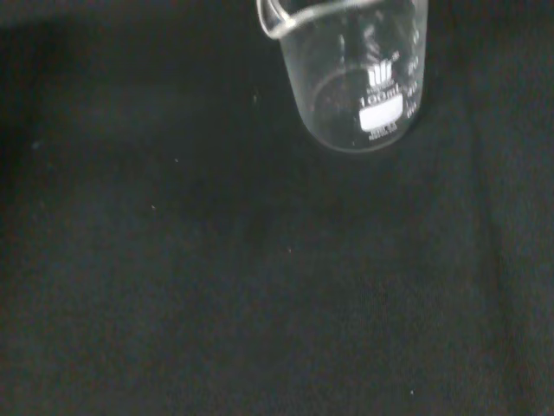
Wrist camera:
(1) Report the depth value at the spot at (441, 280). Give it in m.
Solution: 0.183 m
(2) How much distance lies between the spot at (89, 170) and the spot at (285, 27), point to point (m)?
Solution: 0.122 m
(3) am i right that the spot at (285, 27) is further from camera than the spot at (424, 284)
Solution: Nope
(4) Say whether the spot at (531, 303) is located less than 0.09 m from the camera that shot this.
Solution: Nope
(5) what is distance between the spot at (424, 284) and the spot at (441, 280)
Give it in m.
Solution: 0.006 m
(6) Assess if the spot at (254, 275) is at a larger distance from the camera than the spot at (89, 170).
Solution: Nope
(7) Estimate the camera's range to the spot at (230, 135). Give it in m.
Solution: 0.229 m
